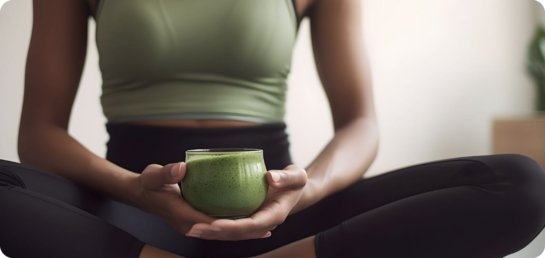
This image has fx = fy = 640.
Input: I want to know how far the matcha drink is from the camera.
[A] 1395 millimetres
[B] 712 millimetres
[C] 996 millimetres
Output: B
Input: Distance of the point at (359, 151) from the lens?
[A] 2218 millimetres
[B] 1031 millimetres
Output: B
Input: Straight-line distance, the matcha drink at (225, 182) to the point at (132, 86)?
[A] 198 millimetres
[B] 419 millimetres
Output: B
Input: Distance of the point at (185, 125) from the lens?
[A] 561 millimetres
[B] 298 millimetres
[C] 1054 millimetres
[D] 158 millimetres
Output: C
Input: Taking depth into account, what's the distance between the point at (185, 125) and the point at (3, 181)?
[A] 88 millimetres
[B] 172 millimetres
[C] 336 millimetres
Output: C
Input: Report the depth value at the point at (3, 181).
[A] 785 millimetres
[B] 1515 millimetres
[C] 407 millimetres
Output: A
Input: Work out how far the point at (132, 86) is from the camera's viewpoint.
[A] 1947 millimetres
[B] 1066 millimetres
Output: B
